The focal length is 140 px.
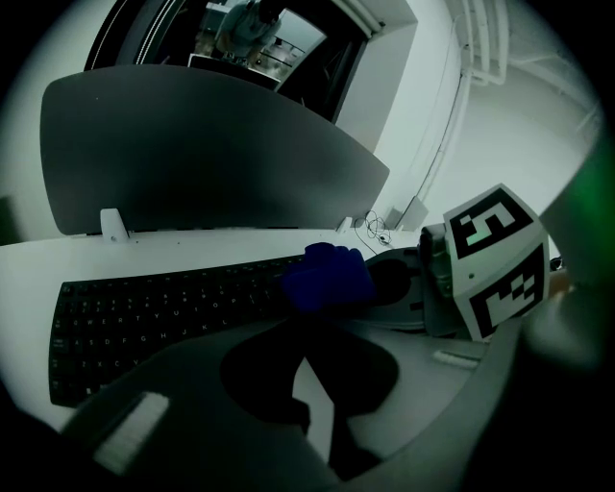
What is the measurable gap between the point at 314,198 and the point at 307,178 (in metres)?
0.057

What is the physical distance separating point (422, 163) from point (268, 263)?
127.0 cm

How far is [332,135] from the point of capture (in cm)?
25.1

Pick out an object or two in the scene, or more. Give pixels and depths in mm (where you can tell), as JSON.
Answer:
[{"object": "keyboard", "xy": [155, 316]}, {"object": "cloth", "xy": [327, 275], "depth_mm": 121}]

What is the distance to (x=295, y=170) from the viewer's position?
0.859 feet

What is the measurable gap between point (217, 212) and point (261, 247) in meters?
0.103

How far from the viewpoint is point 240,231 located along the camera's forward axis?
285mm

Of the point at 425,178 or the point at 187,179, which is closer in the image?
the point at 187,179

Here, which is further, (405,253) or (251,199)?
(251,199)

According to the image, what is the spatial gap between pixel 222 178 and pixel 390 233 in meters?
0.777

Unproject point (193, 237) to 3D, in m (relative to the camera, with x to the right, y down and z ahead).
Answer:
(-0.196, -0.009, 0.219)

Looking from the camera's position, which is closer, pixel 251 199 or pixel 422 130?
pixel 251 199

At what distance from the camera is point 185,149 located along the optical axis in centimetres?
14.4

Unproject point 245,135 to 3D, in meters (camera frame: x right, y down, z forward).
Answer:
(-0.088, -0.161, 0.178)

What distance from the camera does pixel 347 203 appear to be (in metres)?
0.408

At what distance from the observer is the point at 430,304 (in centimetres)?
8.3

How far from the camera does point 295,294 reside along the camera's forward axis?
0.124 metres

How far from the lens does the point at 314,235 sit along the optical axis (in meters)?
0.387
